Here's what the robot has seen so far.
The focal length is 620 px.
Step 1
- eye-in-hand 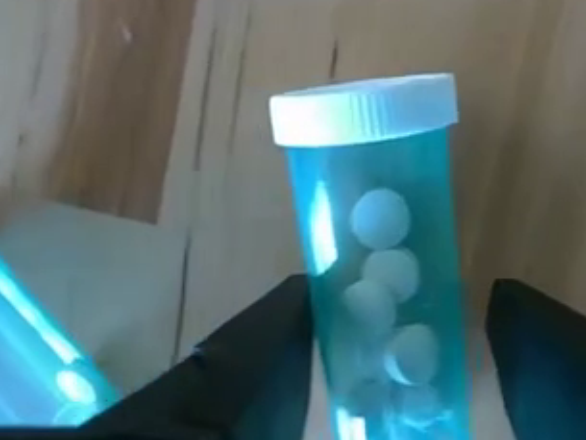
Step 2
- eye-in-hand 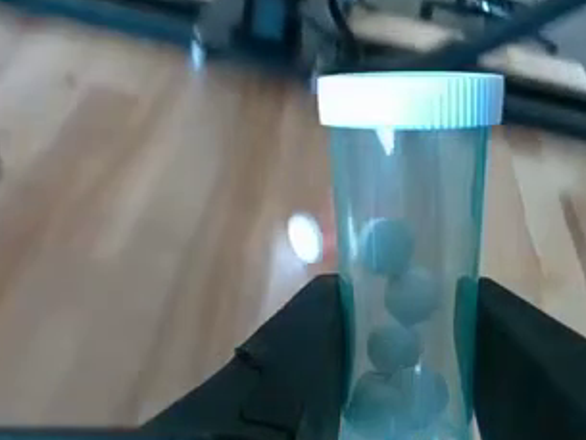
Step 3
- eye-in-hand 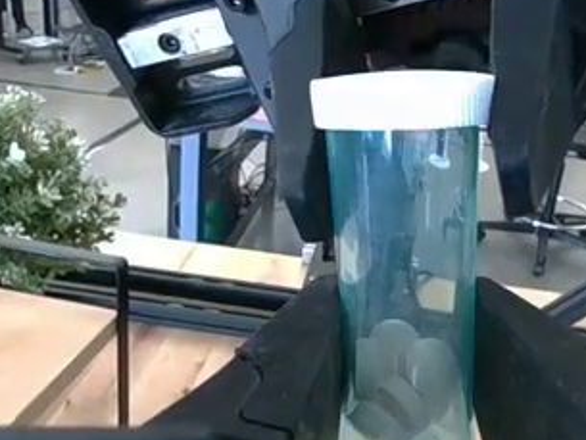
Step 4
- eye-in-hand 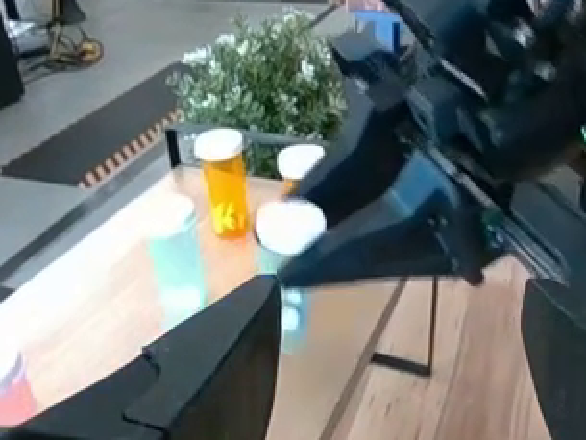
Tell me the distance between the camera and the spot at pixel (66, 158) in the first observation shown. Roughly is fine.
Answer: I'd say 112 millimeters.
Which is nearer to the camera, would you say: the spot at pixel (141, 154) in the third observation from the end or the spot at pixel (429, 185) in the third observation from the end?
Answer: The spot at pixel (429, 185) in the third observation from the end is closer to the camera.
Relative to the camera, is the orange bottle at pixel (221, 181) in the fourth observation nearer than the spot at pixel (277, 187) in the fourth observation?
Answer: yes
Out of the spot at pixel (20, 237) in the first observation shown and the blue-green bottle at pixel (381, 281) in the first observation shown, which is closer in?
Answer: The blue-green bottle at pixel (381, 281) in the first observation shown is in front.
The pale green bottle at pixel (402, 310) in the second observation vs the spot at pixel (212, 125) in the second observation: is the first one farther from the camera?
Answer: no
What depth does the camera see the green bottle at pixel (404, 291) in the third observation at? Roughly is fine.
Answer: I'd estimate 89 millimeters.
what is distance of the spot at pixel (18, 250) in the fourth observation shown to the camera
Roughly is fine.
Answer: I'd say 2243 millimeters.
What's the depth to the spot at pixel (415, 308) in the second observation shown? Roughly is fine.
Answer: 90 millimeters.
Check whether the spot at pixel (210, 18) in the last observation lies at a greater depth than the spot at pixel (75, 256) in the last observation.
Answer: yes
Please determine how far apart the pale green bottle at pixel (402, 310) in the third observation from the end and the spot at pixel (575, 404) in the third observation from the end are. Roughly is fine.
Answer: Close to 31 millimeters.
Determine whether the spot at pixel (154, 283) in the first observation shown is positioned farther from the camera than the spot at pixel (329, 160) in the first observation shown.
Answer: yes
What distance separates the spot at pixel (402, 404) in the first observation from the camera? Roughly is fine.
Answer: About 94 millimeters.
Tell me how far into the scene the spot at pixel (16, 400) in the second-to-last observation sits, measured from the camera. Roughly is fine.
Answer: 295 millimeters or so.
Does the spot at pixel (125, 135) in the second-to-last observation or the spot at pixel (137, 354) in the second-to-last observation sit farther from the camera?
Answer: The spot at pixel (125, 135) in the second-to-last observation lies farther out.
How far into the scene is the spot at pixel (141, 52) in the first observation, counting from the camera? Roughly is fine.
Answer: Maybe 106 millimeters.
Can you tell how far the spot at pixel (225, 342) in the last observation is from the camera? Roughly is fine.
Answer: Close to 79 millimeters.
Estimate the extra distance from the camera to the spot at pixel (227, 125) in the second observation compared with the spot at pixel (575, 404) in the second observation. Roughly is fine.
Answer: That's about 431 millimeters.
